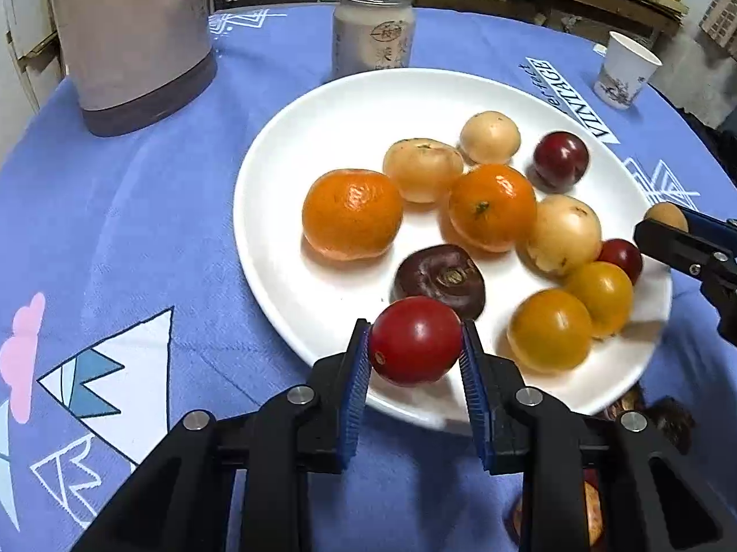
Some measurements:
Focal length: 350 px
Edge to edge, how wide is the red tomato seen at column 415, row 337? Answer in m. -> Around 0.028 m
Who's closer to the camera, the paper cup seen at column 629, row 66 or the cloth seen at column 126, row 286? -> The cloth
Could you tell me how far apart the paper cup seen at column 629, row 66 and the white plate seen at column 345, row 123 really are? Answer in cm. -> Around 33.6 cm
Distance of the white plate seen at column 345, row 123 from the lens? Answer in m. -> Around 0.228 m
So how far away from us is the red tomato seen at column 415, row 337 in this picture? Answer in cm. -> Around 10.1 cm
